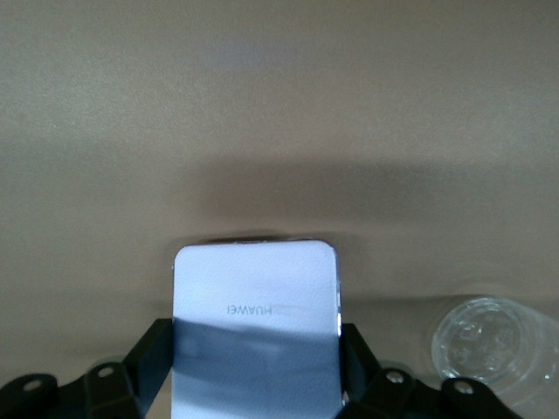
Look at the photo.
I need the distance between the fingertips and the phone. (Unit: cm)
3.1 cm
